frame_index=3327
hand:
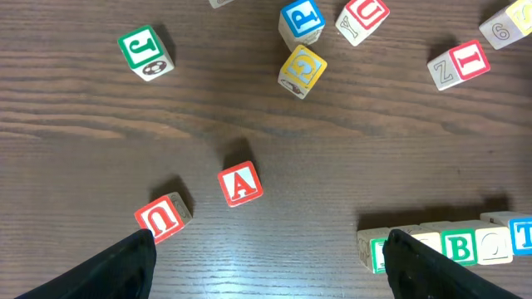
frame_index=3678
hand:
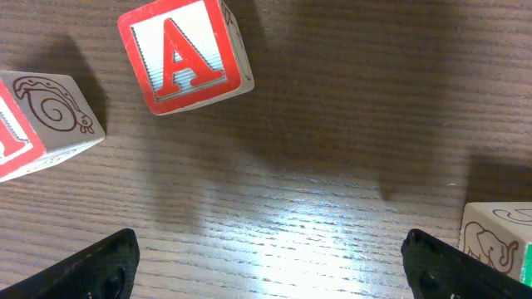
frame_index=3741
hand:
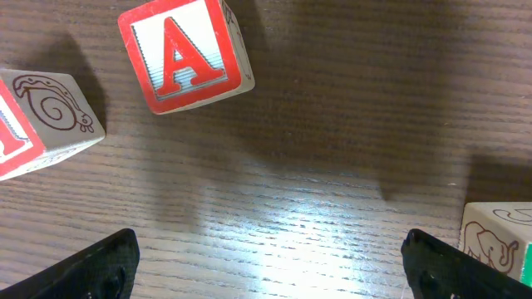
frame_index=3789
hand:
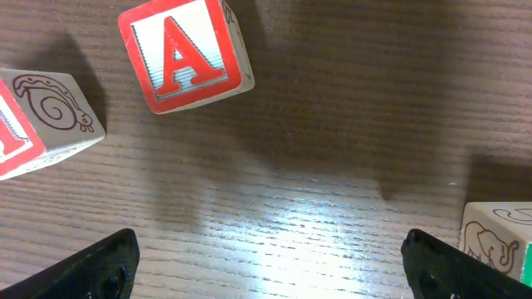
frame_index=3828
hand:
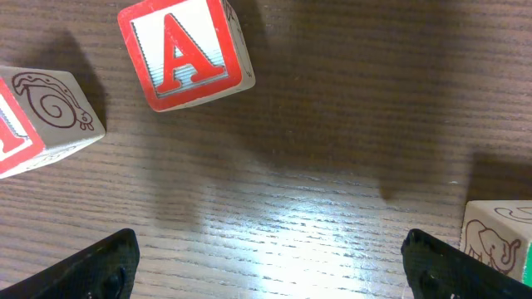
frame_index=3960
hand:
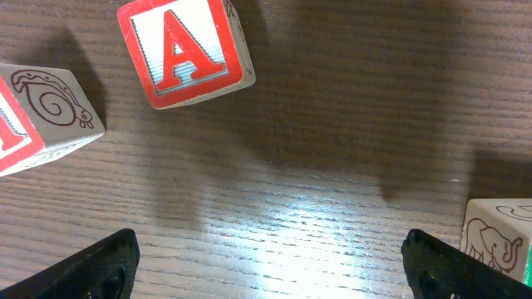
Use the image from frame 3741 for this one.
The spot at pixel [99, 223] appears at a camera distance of 13 cm.
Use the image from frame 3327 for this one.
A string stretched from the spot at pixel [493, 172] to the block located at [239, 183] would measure 25 cm.
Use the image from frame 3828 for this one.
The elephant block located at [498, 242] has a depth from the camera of 9 cm.
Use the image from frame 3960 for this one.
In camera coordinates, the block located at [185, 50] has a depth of 8 cm.
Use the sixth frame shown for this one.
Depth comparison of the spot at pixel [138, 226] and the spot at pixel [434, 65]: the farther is the spot at pixel [138, 226].
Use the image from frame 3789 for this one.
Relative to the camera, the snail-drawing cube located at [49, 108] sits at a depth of 9 cm.
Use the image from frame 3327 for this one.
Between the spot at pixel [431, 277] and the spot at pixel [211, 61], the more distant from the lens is the spot at pixel [211, 61].
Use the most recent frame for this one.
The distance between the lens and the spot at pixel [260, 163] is 11 cm.
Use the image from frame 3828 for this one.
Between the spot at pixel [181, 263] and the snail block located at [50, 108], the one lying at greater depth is the spot at pixel [181, 263].
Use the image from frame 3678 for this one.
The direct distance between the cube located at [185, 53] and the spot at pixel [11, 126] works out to 6 cm.
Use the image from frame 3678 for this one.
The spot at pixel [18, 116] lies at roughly 8 cm from the camera.
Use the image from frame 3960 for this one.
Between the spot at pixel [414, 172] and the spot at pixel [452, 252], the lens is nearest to the spot at pixel [452, 252].
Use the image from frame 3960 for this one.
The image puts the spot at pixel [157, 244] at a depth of 13 cm.
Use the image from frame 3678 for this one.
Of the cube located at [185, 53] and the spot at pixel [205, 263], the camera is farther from the spot at pixel [205, 263].
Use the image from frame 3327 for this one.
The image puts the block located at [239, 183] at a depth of 22 cm.
